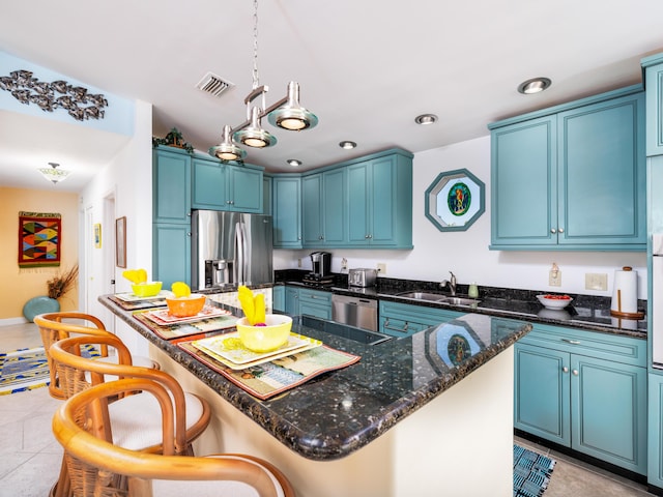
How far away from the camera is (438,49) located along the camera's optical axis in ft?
6.11

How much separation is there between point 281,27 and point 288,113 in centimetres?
80

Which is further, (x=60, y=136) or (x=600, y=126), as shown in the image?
(x=60, y=136)

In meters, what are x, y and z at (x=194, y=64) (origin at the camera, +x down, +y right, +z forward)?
(-1.19, -0.89, 2.10)

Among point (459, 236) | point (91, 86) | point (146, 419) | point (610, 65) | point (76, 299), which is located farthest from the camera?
point (76, 299)

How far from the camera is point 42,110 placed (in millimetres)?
2424

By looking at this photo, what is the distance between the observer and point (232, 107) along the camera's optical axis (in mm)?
2662

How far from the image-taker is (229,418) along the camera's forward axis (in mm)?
1188

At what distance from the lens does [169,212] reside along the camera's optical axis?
3.18 metres

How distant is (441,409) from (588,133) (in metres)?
2.34

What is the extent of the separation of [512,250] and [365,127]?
1.67 m

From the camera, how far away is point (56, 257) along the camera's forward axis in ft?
19.0

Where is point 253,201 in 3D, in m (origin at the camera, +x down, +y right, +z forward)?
(-0.57, -0.95, 3.95)

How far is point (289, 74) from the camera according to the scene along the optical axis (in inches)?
85.5

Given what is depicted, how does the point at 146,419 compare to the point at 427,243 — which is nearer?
the point at 146,419

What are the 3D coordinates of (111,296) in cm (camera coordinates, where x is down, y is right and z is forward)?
(29, -132, 194)

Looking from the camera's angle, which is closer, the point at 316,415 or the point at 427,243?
the point at 316,415

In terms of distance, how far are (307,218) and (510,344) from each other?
11.5 feet

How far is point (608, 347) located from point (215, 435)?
7.16 ft

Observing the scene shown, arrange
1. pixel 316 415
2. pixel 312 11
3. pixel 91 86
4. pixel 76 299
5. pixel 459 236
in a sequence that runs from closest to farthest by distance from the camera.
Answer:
1. pixel 316 415
2. pixel 312 11
3. pixel 91 86
4. pixel 459 236
5. pixel 76 299

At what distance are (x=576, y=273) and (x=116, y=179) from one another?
14.4 feet

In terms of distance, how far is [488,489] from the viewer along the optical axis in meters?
1.16

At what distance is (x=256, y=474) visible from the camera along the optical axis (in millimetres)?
601
